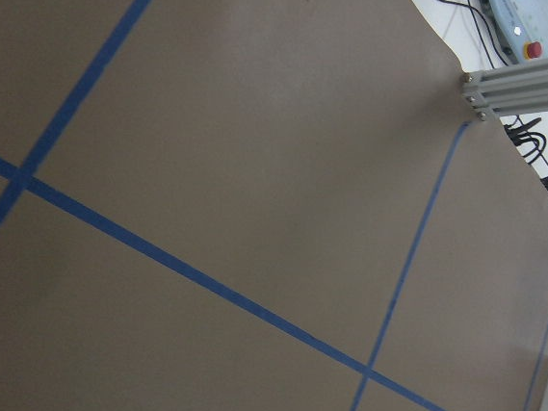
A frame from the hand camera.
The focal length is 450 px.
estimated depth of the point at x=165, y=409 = 36.8 cm
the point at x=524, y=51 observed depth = 83.0 cm
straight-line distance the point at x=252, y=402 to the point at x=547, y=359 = 60.8 cm
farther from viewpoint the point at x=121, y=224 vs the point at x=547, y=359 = the point at x=547, y=359
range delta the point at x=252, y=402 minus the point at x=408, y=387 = -13.3 cm
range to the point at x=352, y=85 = 47.9 cm
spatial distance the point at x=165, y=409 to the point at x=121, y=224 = 15.9 cm
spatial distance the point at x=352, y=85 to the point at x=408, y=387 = 37.0 cm
